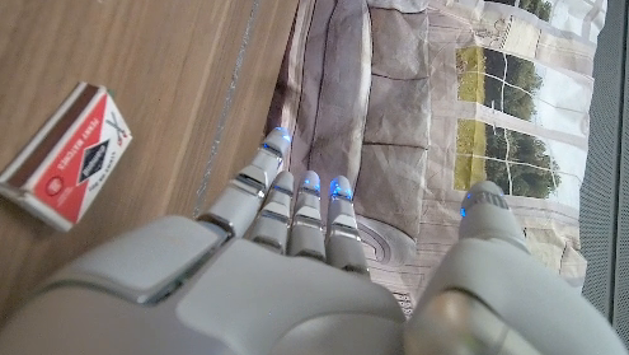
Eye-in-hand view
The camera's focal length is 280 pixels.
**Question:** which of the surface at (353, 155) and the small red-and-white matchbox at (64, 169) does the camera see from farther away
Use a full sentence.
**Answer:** Of the surface at (353, 155) and the small red-and-white matchbox at (64, 169), the more remote from the camera is the surface at (353, 155).

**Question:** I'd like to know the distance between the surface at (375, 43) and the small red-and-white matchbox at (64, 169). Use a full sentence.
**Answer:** The segment joining the surface at (375, 43) and the small red-and-white matchbox at (64, 169) has a length of 70.5 centimetres.

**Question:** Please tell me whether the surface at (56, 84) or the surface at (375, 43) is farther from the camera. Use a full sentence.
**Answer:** Out of the surface at (56, 84) and the surface at (375, 43), the one further from the camera is the surface at (375, 43).

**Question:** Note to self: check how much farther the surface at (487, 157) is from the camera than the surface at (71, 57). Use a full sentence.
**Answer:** The depth gap between the surface at (71, 57) and the farther surface at (487, 157) is 46.0 centimetres.

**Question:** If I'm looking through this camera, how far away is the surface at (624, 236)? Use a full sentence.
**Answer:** The range from the camera to the surface at (624, 236) is 111.8 centimetres.

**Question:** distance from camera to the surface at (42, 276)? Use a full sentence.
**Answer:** The surface at (42, 276) lies at roughly 14.8 centimetres from the camera.

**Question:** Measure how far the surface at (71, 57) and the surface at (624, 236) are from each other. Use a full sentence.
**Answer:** In the real scene, the surface at (71, 57) and the surface at (624, 236) are separated by 179.0 centimetres, point to point.

